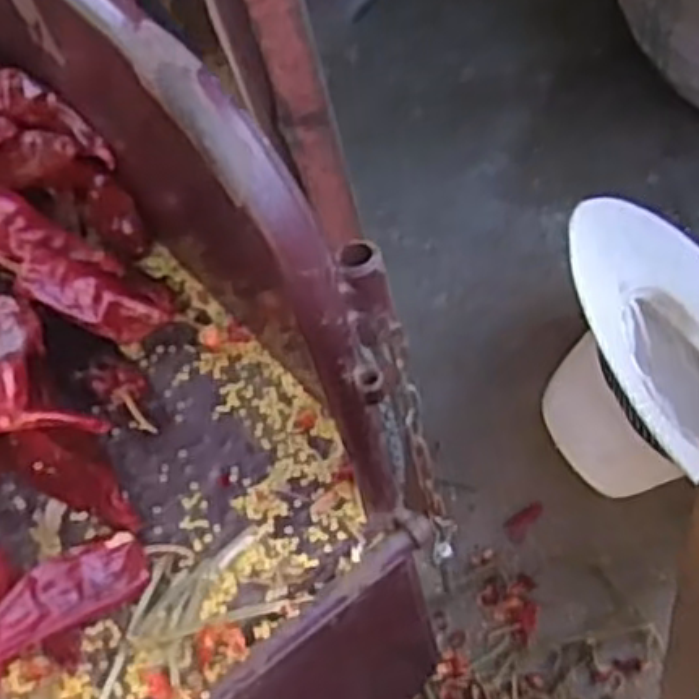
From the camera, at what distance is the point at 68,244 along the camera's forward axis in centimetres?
58.5

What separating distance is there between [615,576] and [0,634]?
21.64 inches

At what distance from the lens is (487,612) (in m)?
0.848

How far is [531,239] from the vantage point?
108.5 centimetres

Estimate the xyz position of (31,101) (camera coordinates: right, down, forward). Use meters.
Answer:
(-0.169, -0.131, 0.617)

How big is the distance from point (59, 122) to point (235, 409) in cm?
18.9

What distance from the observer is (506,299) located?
3.401 ft

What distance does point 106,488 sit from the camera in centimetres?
51.1

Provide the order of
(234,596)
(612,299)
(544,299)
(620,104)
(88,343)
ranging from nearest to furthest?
(234,596) → (88,343) → (612,299) → (544,299) → (620,104)

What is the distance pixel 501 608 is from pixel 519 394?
0.230m

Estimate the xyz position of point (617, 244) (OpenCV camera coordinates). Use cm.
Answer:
(23.1, -9.0, 85.0)

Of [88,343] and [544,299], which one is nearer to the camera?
[88,343]

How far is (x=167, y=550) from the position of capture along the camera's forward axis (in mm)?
496

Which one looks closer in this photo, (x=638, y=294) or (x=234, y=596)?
(x=234, y=596)

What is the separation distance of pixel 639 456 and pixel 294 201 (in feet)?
1.869

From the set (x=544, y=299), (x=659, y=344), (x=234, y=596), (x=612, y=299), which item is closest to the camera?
(x=234, y=596)

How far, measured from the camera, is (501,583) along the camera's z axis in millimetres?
857

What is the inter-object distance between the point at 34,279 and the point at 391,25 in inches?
34.80

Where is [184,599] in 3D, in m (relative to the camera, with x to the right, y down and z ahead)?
(-0.078, 0.120, 0.482)

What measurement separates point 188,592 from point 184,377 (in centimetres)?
12.8

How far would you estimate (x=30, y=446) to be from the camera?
1.784 feet

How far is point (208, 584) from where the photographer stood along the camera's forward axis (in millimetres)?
485

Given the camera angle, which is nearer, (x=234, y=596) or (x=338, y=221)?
(x=234, y=596)
